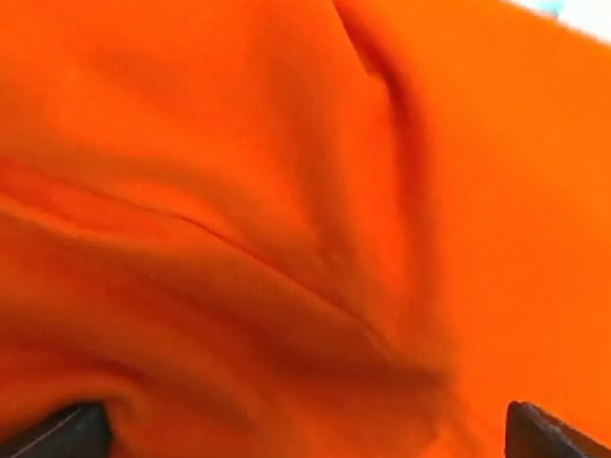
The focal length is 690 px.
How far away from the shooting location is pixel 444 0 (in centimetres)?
15.4

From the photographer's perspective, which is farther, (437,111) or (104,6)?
(437,111)

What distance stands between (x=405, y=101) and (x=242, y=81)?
1.49 inches

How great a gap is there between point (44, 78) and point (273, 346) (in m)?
0.070

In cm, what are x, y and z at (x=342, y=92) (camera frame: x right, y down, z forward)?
(0.8, -2.7, 14.2)

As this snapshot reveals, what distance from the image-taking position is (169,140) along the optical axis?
13.3cm

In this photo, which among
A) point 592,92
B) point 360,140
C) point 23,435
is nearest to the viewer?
point 23,435

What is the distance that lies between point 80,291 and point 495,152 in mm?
97

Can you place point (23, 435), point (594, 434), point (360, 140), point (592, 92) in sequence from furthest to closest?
point (594, 434), point (592, 92), point (360, 140), point (23, 435)

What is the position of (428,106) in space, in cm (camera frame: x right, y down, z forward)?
(2.7, -2.7, 15.3)

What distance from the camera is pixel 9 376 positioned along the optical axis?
5.16 inches

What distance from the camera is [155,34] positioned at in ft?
0.425

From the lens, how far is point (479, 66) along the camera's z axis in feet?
0.523

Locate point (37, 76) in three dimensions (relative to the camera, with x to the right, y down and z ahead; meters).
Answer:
(-0.045, -0.026, 0.122)

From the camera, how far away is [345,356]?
0.159 m

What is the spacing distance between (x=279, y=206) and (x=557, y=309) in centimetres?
8.7

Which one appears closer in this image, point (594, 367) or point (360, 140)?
point (360, 140)

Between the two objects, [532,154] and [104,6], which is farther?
[532,154]

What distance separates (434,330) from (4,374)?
0.095 metres

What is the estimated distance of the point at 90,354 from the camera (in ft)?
0.447

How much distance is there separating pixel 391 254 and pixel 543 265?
0.046 m

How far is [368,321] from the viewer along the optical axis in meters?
0.157

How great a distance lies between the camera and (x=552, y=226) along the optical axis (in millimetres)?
173
